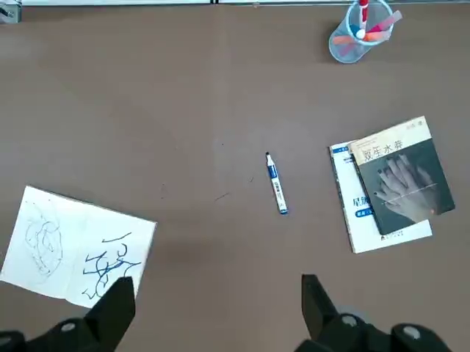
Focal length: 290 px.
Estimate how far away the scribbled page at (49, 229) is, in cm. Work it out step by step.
Real size ≈ 21.1 cm
Edges: (32, 290), (59, 196)
Size in pixels = √((59 − 32)² + (290 − 196)²) = 98 px
Distance from the camera = focal length × real size / size in pixels = 290 × 21.1 / 98 = 62.4 cm
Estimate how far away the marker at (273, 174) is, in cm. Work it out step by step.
Real size ≈ 13.7 cm
Edges: (267, 152), (284, 214)
Size in pixels = √((284 − 267)² + (214 − 152)²) = 64 px
Distance from the camera = focal length × real size / size in pixels = 290 × 13.7 / 64 = 62.1 cm
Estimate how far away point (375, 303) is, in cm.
61.6
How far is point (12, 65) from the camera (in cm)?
60.6
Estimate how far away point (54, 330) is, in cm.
9.5
